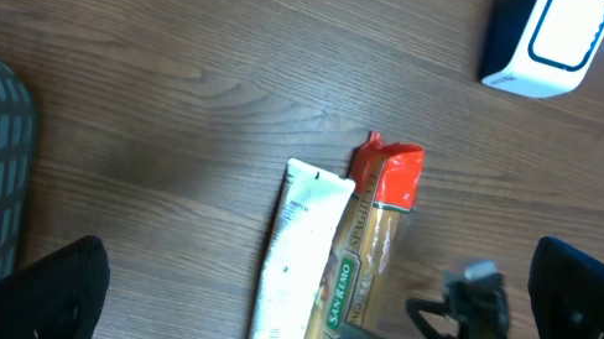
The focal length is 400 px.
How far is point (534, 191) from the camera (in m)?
0.475
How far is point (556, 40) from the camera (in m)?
0.396
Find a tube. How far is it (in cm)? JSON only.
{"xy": [317, 192], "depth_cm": 38.9}
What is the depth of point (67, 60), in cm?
36.1
